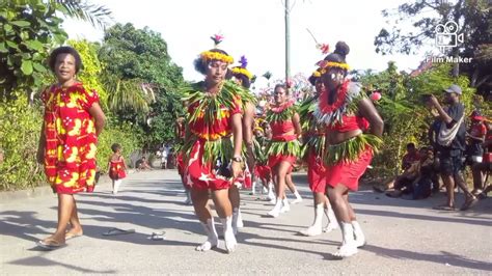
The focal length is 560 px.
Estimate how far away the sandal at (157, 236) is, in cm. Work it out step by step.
Endpoints: (148, 237), (165, 236)
Actual size: about 18.9 cm
Apparent size = sqrt((165 - 148)^2 + (237 - 236)^2) = 17 px
Distance = focal length * actual size / apparent size = 560 * 18.9 / 17 = 622.6 cm
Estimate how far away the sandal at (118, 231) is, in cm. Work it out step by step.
Endpoints: (102, 233), (135, 230)
Actual size: about 38.7 cm
Apparent size = sqrt((135 - 102)^2 + (233 - 230)^2) = 33 px
Distance = focal length * actual size / apparent size = 560 * 38.7 / 33 = 656.7 cm
